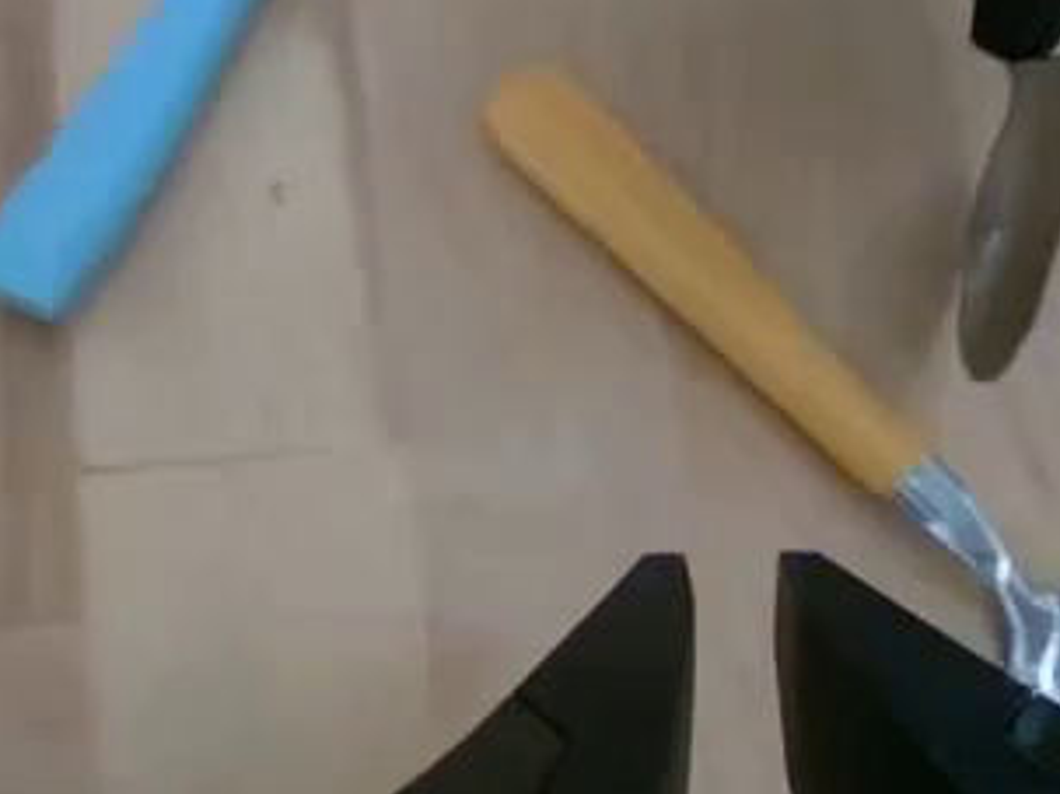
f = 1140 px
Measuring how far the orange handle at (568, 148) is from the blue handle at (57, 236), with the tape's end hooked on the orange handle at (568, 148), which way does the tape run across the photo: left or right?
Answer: left
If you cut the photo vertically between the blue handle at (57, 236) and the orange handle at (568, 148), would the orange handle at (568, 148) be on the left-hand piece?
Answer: no
